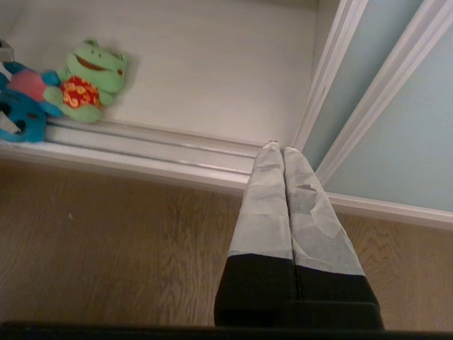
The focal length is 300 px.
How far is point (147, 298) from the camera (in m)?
0.67
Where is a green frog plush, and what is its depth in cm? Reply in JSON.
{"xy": [92, 76], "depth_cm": 67.6}
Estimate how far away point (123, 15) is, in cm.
82.8
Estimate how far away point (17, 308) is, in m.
0.64
